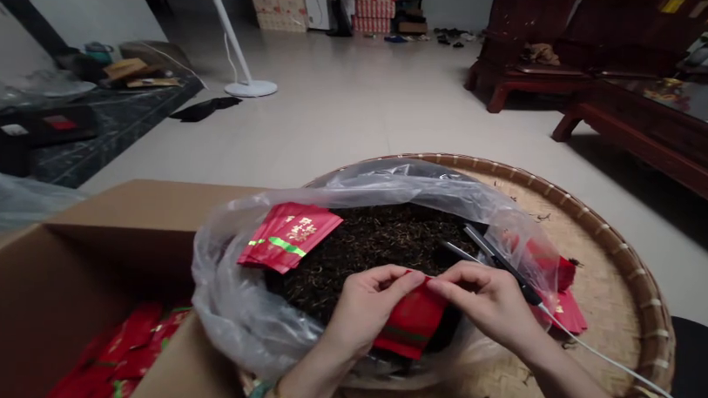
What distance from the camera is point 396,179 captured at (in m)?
0.432

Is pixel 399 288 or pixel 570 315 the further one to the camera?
pixel 570 315

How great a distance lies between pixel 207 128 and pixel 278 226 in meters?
1.586

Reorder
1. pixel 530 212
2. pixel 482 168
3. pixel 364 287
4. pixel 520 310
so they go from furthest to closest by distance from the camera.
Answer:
1. pixel 482 168
2. pixel 530 212
3. pixel 364 287
4. pixel 520 310

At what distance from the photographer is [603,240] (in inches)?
19.01

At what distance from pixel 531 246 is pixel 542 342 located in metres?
0.212

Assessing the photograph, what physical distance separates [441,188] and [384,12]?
4.622 m

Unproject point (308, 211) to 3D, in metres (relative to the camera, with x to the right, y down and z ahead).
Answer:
(-0.067, 0.022, 0.460)

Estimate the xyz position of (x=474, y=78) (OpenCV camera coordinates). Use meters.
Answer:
(0.972, -1.312, 1.907)

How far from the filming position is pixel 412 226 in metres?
0.463

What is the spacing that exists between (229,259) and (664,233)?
1.750 meters

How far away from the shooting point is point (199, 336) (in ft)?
1.481

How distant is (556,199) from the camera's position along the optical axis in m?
0.566

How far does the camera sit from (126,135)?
1.556 metres

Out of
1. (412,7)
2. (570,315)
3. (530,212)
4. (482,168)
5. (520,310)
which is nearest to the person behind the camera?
(520,310)

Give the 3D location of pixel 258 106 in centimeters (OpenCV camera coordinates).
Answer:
(-66.2, -87.4, 197.8)

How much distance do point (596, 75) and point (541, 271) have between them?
2.373 metres

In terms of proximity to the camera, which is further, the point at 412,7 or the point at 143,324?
the point at 412,7

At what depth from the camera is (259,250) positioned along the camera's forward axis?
42.5 centimetres

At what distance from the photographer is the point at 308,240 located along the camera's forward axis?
1.404 feet

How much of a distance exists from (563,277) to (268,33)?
4555 mm

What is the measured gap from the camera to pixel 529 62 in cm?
160.3

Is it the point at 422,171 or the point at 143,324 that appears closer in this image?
the point at 422,171
